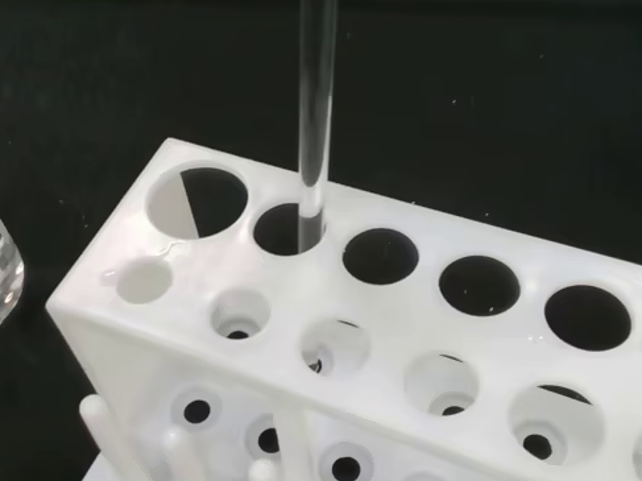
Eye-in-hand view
From the viewpoint of this photo, the rod at <314, 95> is 19.4 cm away.
The estimated depth of pixel <262, 75> from the camera is 41.2 cm.
Pixel <3, 216> has a depth from the camera of 36.3 cm.
